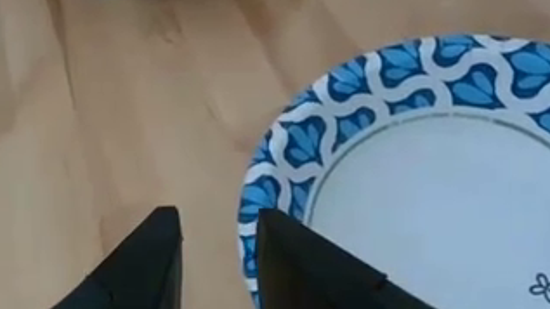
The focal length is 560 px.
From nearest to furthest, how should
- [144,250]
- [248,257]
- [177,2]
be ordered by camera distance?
1. [144,250]
2. [248,257]
3. [177,2]

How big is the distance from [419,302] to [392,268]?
20.7 centimetres

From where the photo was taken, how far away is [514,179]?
11.17 inches

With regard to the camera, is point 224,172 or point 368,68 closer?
point 368,68

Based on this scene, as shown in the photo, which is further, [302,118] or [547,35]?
[547,35]

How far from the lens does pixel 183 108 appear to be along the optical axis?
0.36 metres

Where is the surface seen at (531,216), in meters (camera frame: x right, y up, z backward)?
(0.113, -0.027, -0.275)

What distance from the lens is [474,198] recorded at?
0.28 m

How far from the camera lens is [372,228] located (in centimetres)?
28.5

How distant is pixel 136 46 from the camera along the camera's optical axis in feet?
1.31

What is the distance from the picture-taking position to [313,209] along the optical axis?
0.29 meters

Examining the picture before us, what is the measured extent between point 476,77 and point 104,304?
0.838 feet

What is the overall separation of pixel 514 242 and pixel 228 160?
0.15 meters

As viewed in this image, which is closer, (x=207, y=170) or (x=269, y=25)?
(x=207, y=170)

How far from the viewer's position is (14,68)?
0.42 metres

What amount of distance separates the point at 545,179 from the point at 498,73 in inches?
2.07

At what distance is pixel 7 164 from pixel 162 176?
12.2 cm

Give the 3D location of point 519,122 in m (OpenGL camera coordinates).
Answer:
(0.114, 0.016, -0.288)

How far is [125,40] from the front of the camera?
404mm

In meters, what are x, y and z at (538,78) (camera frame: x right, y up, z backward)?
(0.116, 0.034, -0.274)

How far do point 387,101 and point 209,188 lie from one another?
0.11 meters

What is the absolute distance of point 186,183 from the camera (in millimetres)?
330

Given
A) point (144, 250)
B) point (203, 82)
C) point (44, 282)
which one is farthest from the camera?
point (203, 82)
